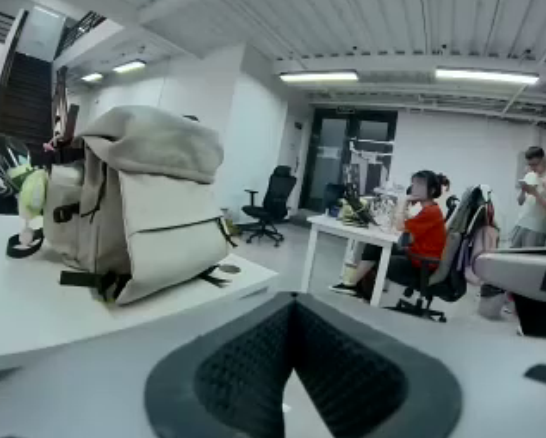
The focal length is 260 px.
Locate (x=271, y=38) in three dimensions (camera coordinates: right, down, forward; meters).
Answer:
(-0.053, -2.520, 3.105)

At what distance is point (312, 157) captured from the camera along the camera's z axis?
525.6cm

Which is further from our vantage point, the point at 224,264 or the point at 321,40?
the point at 321,40

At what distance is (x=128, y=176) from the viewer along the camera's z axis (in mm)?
444

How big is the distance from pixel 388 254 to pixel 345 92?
3999 mm

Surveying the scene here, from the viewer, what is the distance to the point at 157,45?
3673 millimetres

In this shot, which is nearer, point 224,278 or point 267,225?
point 224,278

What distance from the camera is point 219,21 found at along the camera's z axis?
9.248 ft

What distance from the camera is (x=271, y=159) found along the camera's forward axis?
14.840 feet

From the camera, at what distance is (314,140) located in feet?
17.070

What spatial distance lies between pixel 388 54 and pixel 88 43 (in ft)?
16.728

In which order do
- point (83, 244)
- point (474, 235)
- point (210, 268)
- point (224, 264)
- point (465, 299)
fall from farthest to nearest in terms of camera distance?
1. point (465, 299)
2. point (474, 235)
3. point (224, 264)
4. point (210, 268)
5. point (83, 244)

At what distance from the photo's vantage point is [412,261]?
1.685 m

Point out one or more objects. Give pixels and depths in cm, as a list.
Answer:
- backpack (143, 204): 44.2 cm

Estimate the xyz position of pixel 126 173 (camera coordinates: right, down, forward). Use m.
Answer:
(-0.272, -0.076, 0.444)

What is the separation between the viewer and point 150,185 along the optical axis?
479 millimetres

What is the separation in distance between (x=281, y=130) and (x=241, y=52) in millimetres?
1604

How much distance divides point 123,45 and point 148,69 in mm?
708
